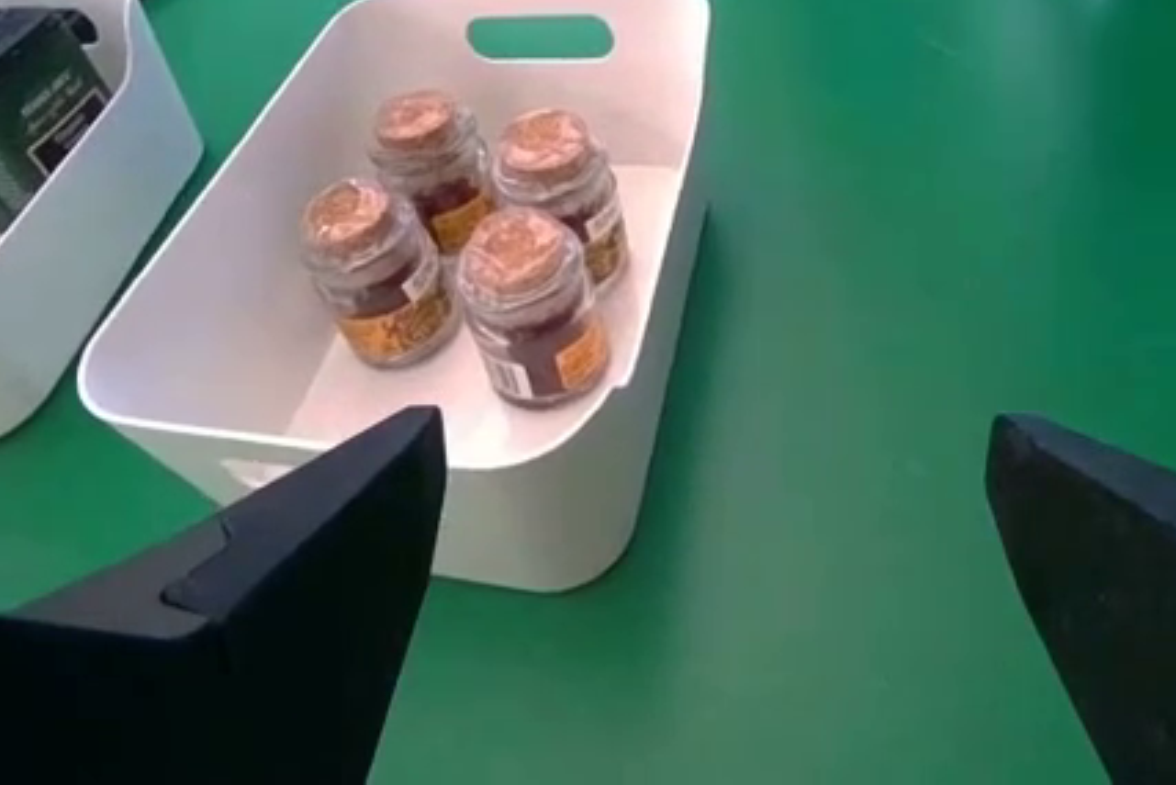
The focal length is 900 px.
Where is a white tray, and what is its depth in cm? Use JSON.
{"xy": [224, 375], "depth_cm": 27.4}
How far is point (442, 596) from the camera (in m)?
0.256
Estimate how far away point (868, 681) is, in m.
0.222
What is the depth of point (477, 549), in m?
0.230
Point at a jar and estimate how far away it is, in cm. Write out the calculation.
Position in the image: (535, 320)
Edge pixels: (504, 211), (557, 403)
Span in pixels = √((557 - 504)² + (403 - 211)²) = 199 px
Real span ≈ 6.3 cm
Distance = focal length × real span / span in pixels = 900 × 6.3 / 199 = 28.5 cm
